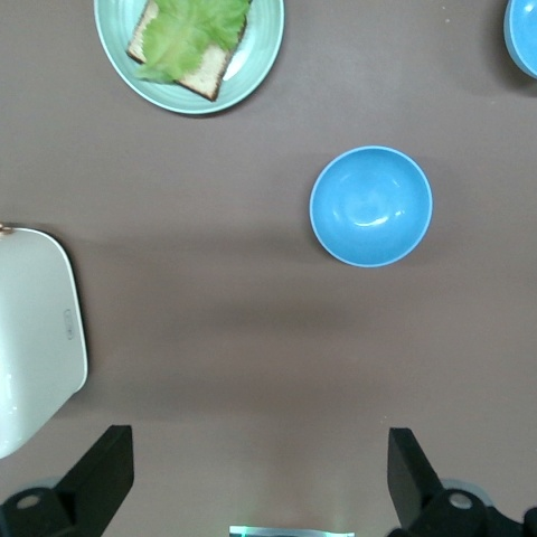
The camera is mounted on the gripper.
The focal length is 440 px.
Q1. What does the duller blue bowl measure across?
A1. 13.6cm

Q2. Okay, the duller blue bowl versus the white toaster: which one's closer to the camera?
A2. the white toaster

